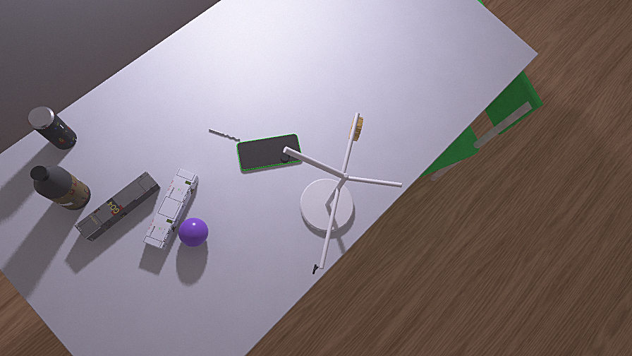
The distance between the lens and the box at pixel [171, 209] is one hundred centimetres.
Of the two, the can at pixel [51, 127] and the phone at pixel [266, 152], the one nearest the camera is the can.
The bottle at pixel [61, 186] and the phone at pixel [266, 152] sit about forty-six centimetres from each other.
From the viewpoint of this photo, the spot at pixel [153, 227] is ninety-nine centimetres away.
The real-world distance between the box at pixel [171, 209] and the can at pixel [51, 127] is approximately thirty centimetres.
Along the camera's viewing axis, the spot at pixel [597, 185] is two hundred twenty-eight centimetres out.
